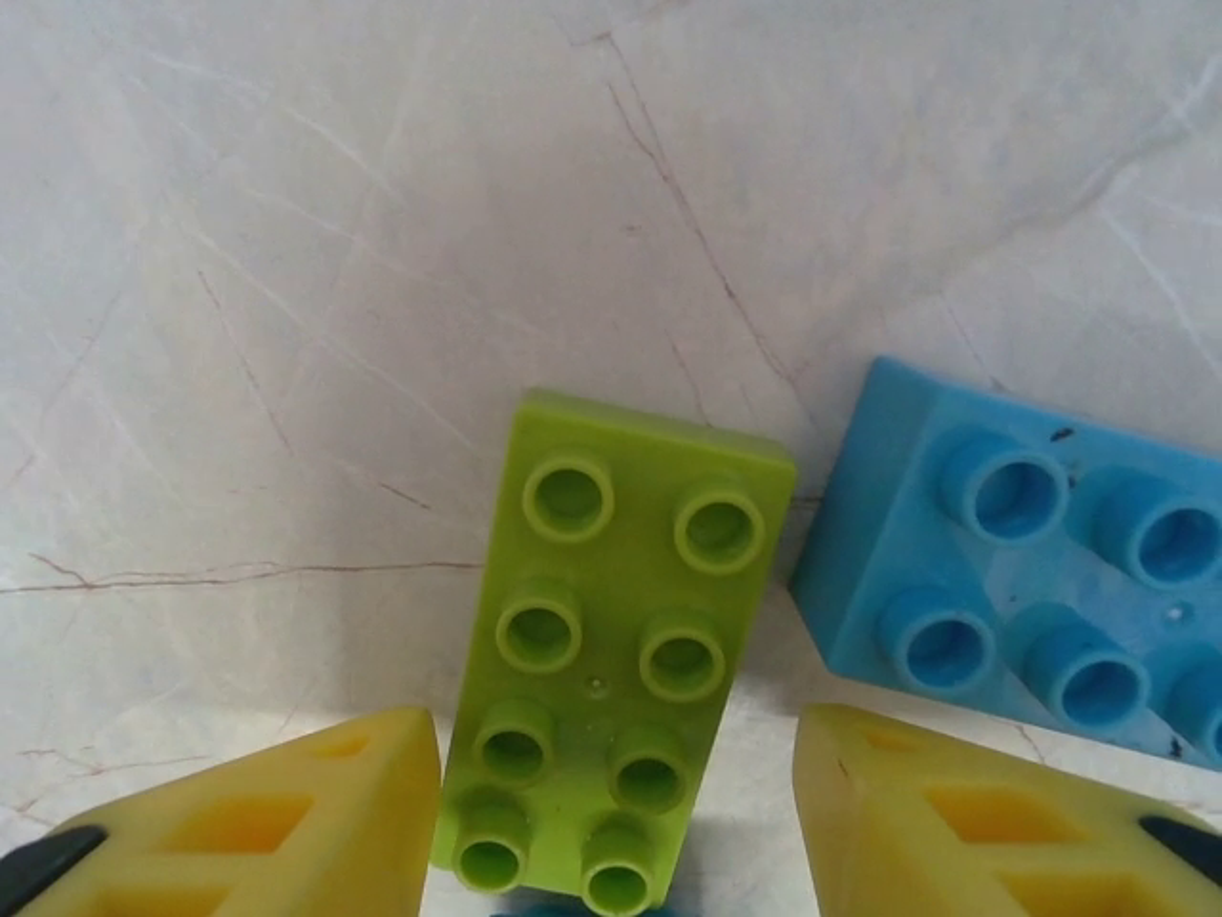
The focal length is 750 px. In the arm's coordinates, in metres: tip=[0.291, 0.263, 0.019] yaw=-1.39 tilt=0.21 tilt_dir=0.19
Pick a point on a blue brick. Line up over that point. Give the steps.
Blue brick: at (1032, 593)
Where the gripper would land: (614, 744)
Error right in the picture ~ 0.042 m
Error up in the picture ~ 0.025 m
Picture right, in the arm's axes = (cos(yaw), sin(yaw)) = (cos(-1.39), sin(-1.39)) = (0.180, -0.984)
Picture up, in the arm's axes = (-sin(yaw), cos(yaw)) = (0.984, 0.180)
Move = error right * picture right + error up * picture up = 0.042 * (0.180, -0.984) + 0.025 * (0.984, 0.180) = (0.032, -0.037) m
Target = tip + move = (0.291, 0.263) + (0.032, -0.037) = (0.323, 0.226) m
Length of the move = sqrt(0.032**2 + (-0.037)**2) = 0.049 m
Lined up before moving (within 0.02 m)? 0.049 >= 0.02, so no
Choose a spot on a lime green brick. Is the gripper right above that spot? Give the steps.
Lime green brick: at (602, 688)
Where the gripper would land: (614, 744)
Error right in the picture ~ -0.001 m
Error up in the picture ~ 0.010 m
Picture right, in the arm's axes = (cos(yaw), sin(yaw)) = (cos(-1.39), sin(-1.39)) = (0.180, -0.984)
Picture up, in the arm's axes = (-sin(yaw), cos(yaw)) = (0.984, 0.180)
Move = error right * picture right + error up * picture up = -0.001 * (0.180, -0.984) + 0.010 * (0.984, 0.180) = (0.010, 0.003) m
Target = tip + move = (0.291, 0.263) + (0.010, 0.003) = (0.301, 0.266) m
Length of the move = sqrt(0.010**2 + 0.003**2) = 0.010 m
Lined up (within 0.02 m)? 0.010 < 0.02, so yes
